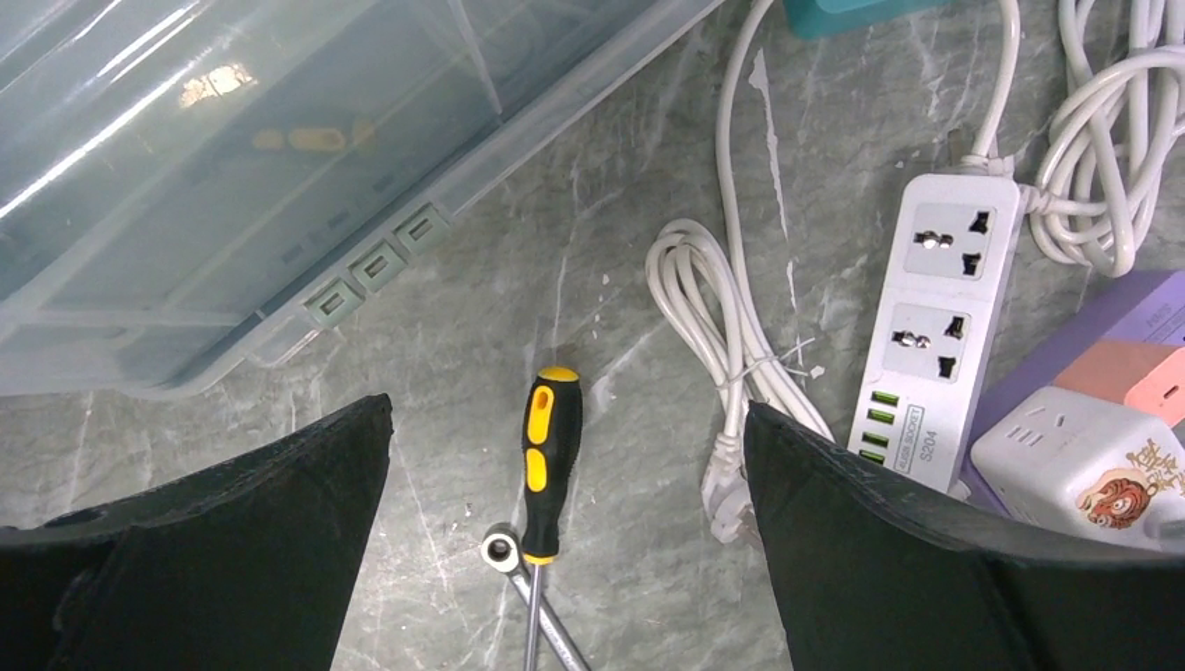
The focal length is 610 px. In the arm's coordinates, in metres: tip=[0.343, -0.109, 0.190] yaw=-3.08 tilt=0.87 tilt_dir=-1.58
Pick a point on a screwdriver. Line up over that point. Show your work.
Screwdriver: pixel (554, 422)
Going straight down, the gripper lands at: (553, 366)
Error right in the image ≈ 0.000 m
Error up in the image ≈ -0.027 m
Image right, in the arm's axes = (cos(yaw), sin(yaw)) = (cos(-3.08), sin(-3.08)) = (-0.998, -0.062)
Image up, in the arm's axes = (-sin(yaw), cos(yaw)) = (0.062, -0.998)
Move = error right × image right + error up × image up = 0.000 × (-0.998, -0.062) + (-0.027) × (0.062, -0.998) = (-0.002, 0.027) m
Target = tip + move = (0.343, -0.109) + (-0.002, 0.027) = (0.341, -0.082) m
Distance to move = √((-0.002)² + 0.027²) = 0.027 m
Lined up already (within 0.02 m)? 0.027 ≥ 0.02, so no
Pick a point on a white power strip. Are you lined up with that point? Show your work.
White power strip: pixel (960, 215)
Going straight down, the gripper lands at: (553, 366)
Error right in the image ≈ 0.190 m
Error up in the image ≈ 0.074 m
Image right, in the arm's axes = (cos(yaw), sin(yaw)) = (cos(-3.08), sin(-3.08)) = (-0.998, -0.062)
Image up, in the arm's axes = (-sin(yaw), cos(yaw)) = (0.062, -0.998)
Move = error right × image right + error up × image up = 0.190 × (-0.998, -0.062) + 0.074 × (0.062, -0.998) = (-0.185, -0.086) m
Target = tip + move = (0.343, -0.109) + (-0.185, -0.086) = (0.158, -0.195) m
Distance to move = √((-0.185)² + (-0.086)²) = 0.204 m
Lined up (within 0.02 m)? 0.204 ≥ 0.02, so no
